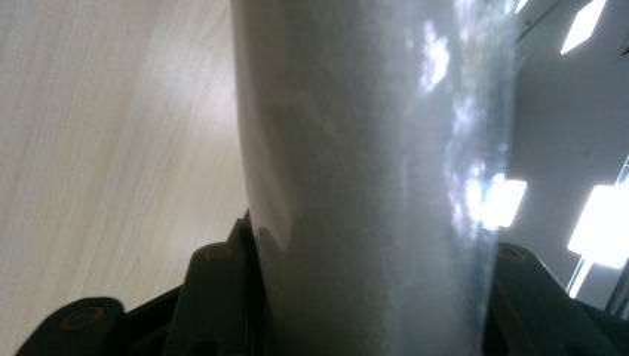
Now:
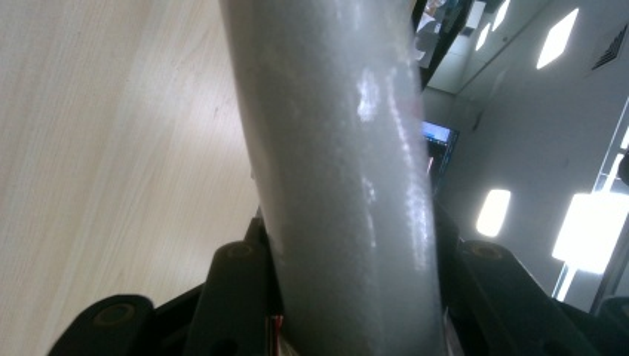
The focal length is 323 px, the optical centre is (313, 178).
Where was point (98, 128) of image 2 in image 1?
[114, 110]
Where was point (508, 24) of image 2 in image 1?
[531, 7]
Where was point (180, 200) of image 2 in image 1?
[196, 187]
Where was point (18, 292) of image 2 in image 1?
[36, 279]
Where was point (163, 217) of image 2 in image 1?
[180, 203]
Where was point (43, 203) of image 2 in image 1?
[59, 189]
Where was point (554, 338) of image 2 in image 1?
on the gripper
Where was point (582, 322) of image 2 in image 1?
on the gripper
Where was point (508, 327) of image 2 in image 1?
on the gripper
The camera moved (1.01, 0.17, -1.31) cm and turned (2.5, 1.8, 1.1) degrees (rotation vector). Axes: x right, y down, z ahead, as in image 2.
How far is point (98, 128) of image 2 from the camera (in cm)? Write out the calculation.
Same point in image 1: (114, 110)
Lens distortion: small
With the camera's turn undone = (114, 110) rotated by (-2.5, -1.8, -1.1) degrees = (100, 127)
Shift in x = 100 - 98 = 2 px, too small to triangulate
Depth by eye ≈ 20.9 cm
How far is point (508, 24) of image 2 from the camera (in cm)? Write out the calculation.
Same point in image 1: (531, 7)
Lens distortion: small
With the camera's turn undone = (531, 7) rotated by (-2.5, -1.8, -1.1) degrees = (509, 24)
Shift in x = 509 - 508 = 1 px, too small to triangulate
Depth by eye ≈ 339.9 cm
